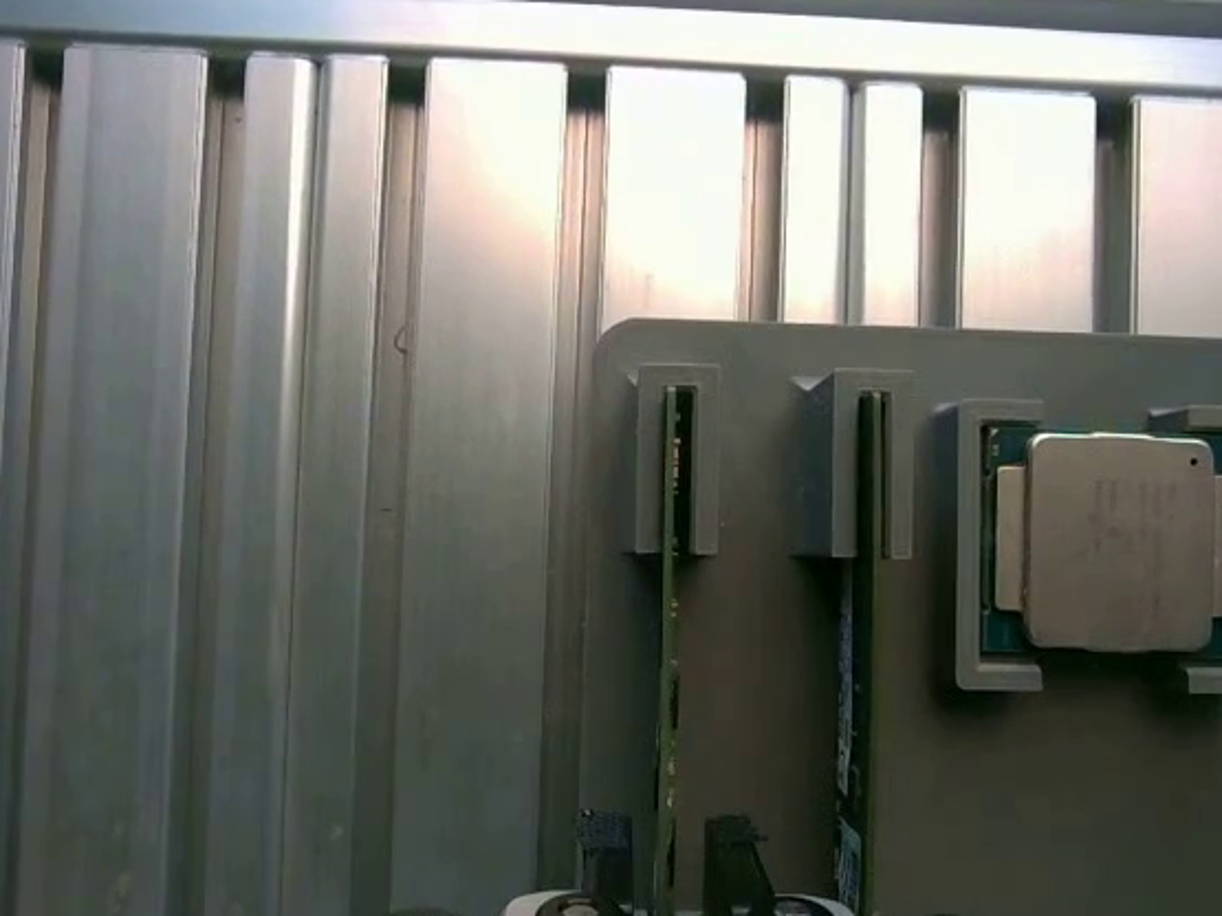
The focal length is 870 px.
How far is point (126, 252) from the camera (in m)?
0.188
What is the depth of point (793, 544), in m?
0.181
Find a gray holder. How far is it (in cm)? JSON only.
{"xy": [760, 710], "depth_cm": 18.0}
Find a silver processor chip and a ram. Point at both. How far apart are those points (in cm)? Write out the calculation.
Silver processor chip: pixel (1124, 542), depth ≈ 16.9 cm
Ram: pixel (670, 578), depth ≈ 15.6 cm
Difference across the image ≈ 9.0 cm
Depth difference = 16.9 - 15.6 = 1.3 cm
Straight-line distance = sqrt(difference across the image^2 + depth difference^2) = sqrt(9.0^2 + 1.3^2) = 9.1 cm
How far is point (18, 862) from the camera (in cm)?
18.3
